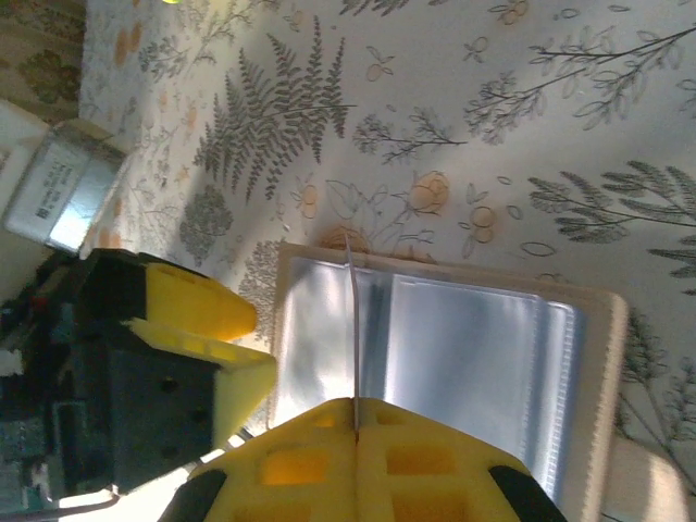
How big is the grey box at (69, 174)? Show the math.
Real size ~ 4.3 cm
Edges: (35, 241), (93, 130)
Apparent size = sqrt((93 - 35)**2 + (241 - 130)**2) = 125 px
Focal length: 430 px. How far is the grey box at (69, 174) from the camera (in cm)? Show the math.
Distance from the camera = focal length * real size / apparent size = 430 * 4.3 / 125 = 14.8 cm
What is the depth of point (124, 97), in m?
0.42
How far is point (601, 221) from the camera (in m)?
0.13
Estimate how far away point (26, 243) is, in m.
0.16
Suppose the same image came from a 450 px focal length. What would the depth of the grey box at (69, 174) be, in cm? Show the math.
Distance from the camera = focal length * real size / apparent size = 450 * 4.3 / 125 = 15.5 cm
